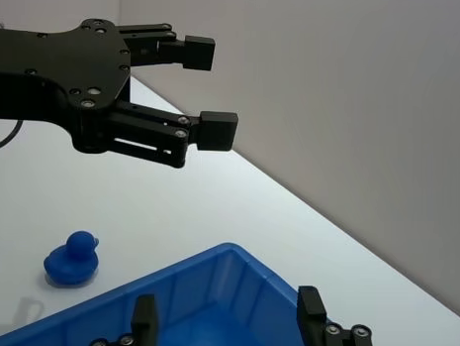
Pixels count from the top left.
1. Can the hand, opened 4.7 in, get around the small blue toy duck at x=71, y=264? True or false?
True
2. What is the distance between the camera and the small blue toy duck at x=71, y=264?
Around 37.1 cm.
